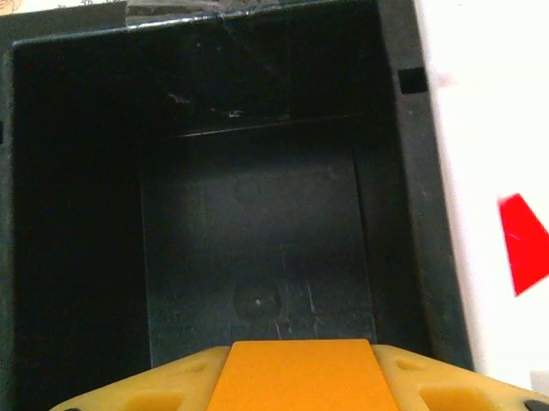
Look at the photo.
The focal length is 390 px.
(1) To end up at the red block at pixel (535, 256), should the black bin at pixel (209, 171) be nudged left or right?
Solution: Right.
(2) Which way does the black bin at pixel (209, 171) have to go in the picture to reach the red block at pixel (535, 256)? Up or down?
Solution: Down.
